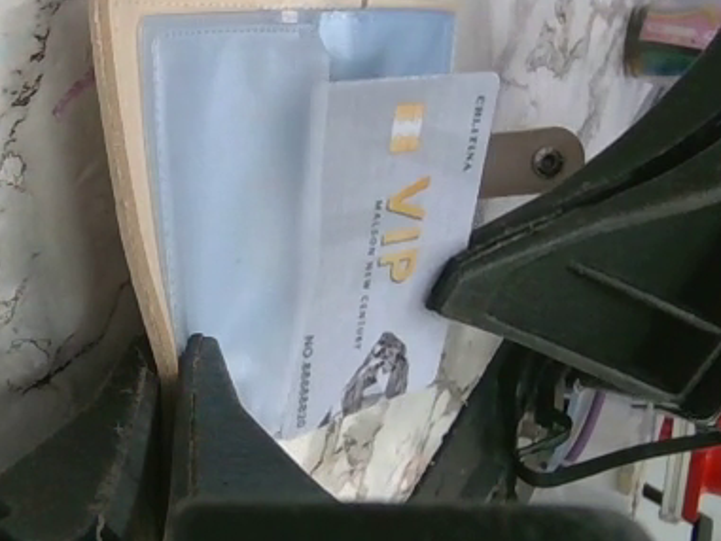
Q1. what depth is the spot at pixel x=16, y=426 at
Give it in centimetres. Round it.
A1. 12 centimetres.

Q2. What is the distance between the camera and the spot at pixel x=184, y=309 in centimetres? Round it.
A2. 14 centimetres.

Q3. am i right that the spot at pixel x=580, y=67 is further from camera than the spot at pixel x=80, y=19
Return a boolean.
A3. True

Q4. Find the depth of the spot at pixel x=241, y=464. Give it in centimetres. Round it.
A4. 9 centimetres.

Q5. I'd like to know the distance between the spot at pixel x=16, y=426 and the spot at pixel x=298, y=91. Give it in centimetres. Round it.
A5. 8 centimetres.

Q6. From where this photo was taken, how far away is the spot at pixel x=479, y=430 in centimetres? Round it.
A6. 36 centimetres.

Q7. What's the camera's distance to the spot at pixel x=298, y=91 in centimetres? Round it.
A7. 16 centimetres.

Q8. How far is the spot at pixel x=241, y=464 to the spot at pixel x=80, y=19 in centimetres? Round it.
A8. 7 centimetres.

